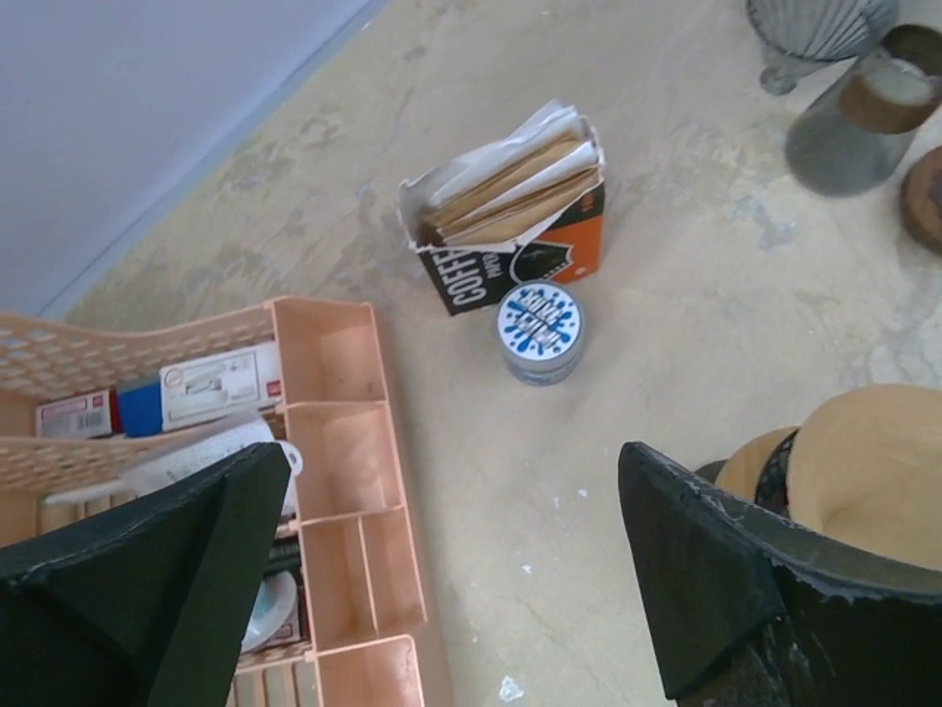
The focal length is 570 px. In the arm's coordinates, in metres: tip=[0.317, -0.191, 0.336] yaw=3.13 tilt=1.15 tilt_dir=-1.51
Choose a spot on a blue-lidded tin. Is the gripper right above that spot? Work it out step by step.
Blue-lidded tin: at (540, 323)
Going straight down, the gripper lands at: (521, 516)
Error right in the picture ≈ 0.020 m
Error up in the picture ≈ 0.130 m
Picture right, in the arm's axes = (cos(yaw), sin(yaw)) = (cos(3.13), sin(3.13)) = (-1.000, 0.012)
Picture up, in the arm's axes = (-sin(yaw), cos(yaw)) = (-0.012, -1.000)
Move = error right × picture right + error up × picture up = 0.020 × (-1.000, 0.012) + 0.130 × (-0.012, -1.000) = (-0.022, -0.130) m
New position = tip + move = (0.317, -0.191) + (-0.022, -0.130) = (0.295, -0.321) m
Distance to move = √((-0.022)² + (-0.130)²) = 0.132 m
Lined up (within 0.02 m)? 0.132 ≥ 0.02, so no
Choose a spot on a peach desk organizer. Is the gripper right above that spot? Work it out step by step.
Peach desk organizer: at (44, 361)
Going straight down, the gripper lands at: (521, 516)
Error right in the picture ≈ -0.351 m
Error up in the picture ≈ 0.108 m
Picture right, in the arm's axes = (cos(yaw), sin(yaw)) = (cos(3.13), sin(3.13)) = (-1.000, 0.012)
Picture up, in the arm's axes = (-sin(yaw), cos(yaw)) = (-0.012, -1.000)
Move = error right × picture right + error up × picture up = -0.351 × (-1.000, 0.012) + 0.108 × (-0.012, -1.000) = (0.350, -0.112) m
New position = tip + move = (0.317, -0.191) + (0.350, -0.112) = (0.667, -0.303) m
Distance to move = √(0.350² + (-0.112)²) = 0.367 m
Lined up (within 0.02 m)? 0.367 ≥ 0.02, so no
